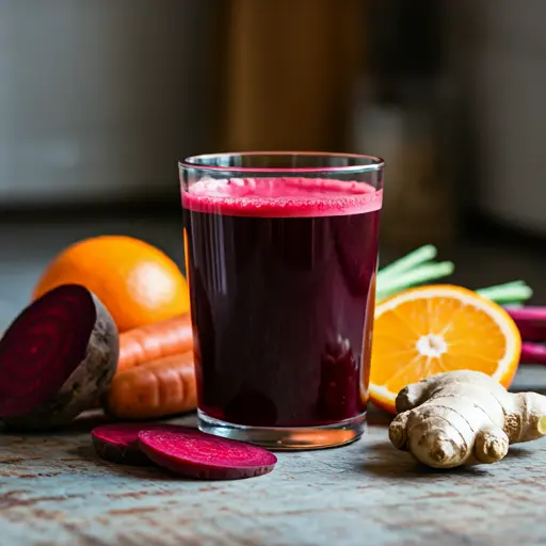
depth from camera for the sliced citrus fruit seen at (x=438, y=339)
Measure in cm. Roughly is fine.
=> approximately 76 cm
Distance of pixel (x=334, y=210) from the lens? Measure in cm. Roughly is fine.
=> approximately 67 cm
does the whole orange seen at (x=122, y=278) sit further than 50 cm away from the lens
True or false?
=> true
